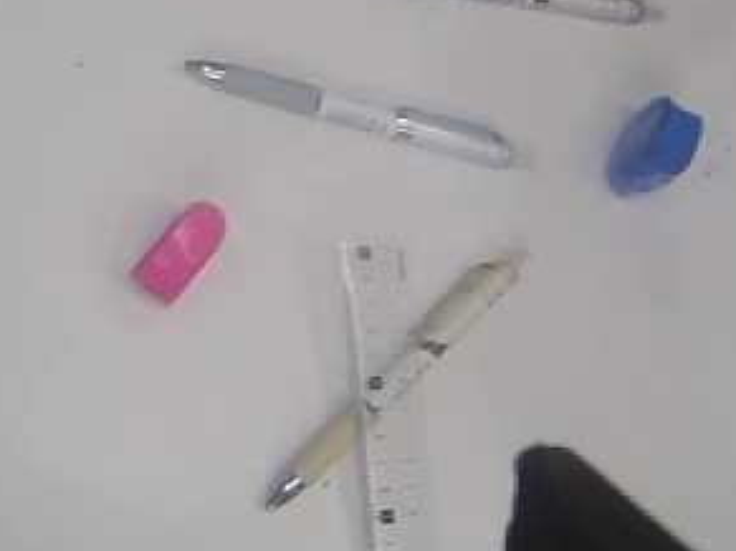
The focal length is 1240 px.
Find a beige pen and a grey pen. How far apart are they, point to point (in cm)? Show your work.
Beige pen: at (489, 279), depth: about 49.1 cm
Grey pen: at (438, 132), depth: about 50.3 cm
Offset in the image plane: about 6.1 cm
Depth offset = 50.3 - 49.1 = 1.2 cm
Distance = sqrt(offset in the image plane^2 + depth offset^2) = sqrt(6.1^2 + 1.2^2) = 6.2 cm
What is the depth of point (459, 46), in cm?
52.1
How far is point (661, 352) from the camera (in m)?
0.508
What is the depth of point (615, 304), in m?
0.509
